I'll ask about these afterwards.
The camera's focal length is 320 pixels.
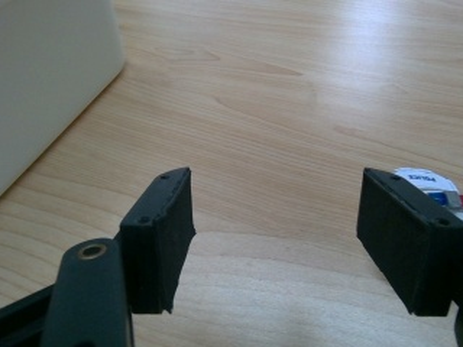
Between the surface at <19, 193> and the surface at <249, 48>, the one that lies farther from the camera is the surface at <249, 48>.
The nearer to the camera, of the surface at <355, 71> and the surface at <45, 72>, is the surface at <45, 72>.
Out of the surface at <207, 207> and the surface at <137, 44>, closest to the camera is the surface at <207, 207>.
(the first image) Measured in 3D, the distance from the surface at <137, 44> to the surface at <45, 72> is 12.1 cm.
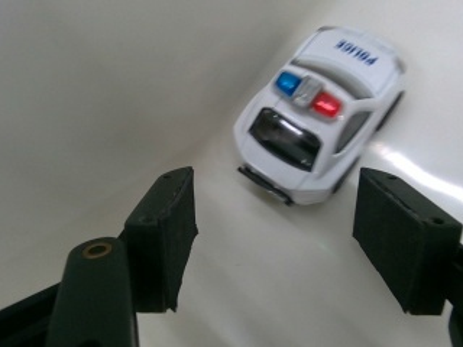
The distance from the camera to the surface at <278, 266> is 12.4 cm.
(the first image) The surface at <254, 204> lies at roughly 18.6 cm from the camera.
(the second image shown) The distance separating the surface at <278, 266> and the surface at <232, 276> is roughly 2.0 cm.
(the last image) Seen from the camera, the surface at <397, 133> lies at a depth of 11.7 cm.
